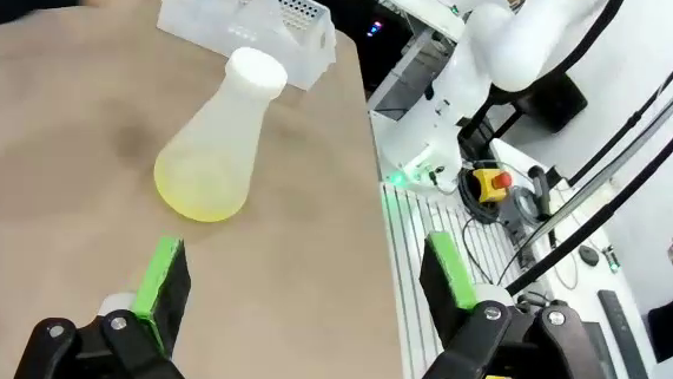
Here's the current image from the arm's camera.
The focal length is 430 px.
**Question:** Teleop here, how wide is the white cap near (252, 66) so I can set the jaws?
A) 19.8 cm B) 5.1 cm C) 10.1 cm D) 2.6 cm
**Answer:** B)

**Question:** Along the viewing direction, how far away is the white cap near (252, 66)?
A) 60.7 cm B) 34.6 cm
**Answer:** B)

**Question:** Let me know the depth of the translucent conical flask near (205, 165).
A) 20.9 cm B) 38.0 cm
**Answer:** B)

